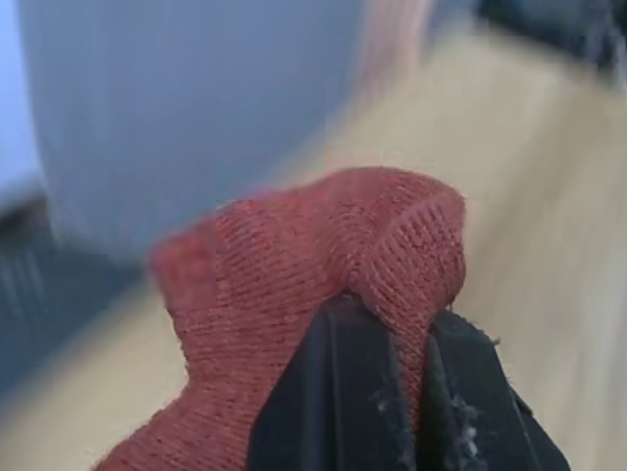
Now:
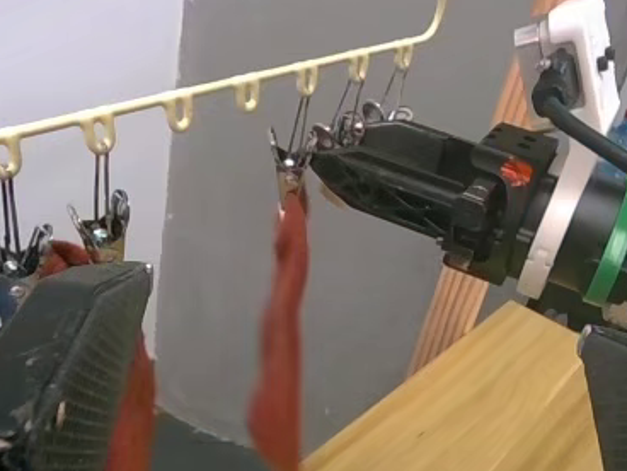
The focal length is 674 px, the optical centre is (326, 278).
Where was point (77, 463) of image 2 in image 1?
on the gripper
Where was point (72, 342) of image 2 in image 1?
on the gripper
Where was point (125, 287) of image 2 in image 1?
on the gripper
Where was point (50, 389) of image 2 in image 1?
on the gripper
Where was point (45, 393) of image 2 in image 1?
on the gripper
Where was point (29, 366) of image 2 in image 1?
on the gripper
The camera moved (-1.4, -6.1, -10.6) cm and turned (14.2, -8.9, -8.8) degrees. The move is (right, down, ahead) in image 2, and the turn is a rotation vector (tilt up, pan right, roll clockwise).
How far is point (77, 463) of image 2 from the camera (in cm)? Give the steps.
Same point in image 1: it moves with the camera, so can't triangulate
Estimated depth ≈ 7.3 cm
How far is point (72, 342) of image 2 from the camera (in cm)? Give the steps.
Same point in image 1: it moves with the camera, so can't triangulate
Estimated depth ≈ 7.1 cm
